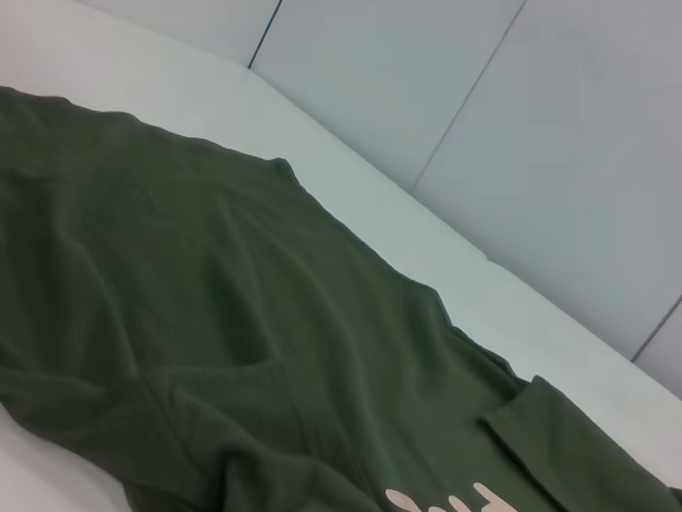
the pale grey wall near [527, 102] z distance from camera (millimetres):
1050
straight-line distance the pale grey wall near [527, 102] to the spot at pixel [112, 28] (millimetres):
566
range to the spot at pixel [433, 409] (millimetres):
512
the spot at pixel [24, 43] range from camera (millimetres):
772
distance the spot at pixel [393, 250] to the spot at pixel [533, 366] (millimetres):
192
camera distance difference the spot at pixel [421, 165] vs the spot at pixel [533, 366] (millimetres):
425
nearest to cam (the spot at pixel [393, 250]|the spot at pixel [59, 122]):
spot at pixel [59, 122]
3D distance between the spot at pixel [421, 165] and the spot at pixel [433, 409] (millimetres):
671
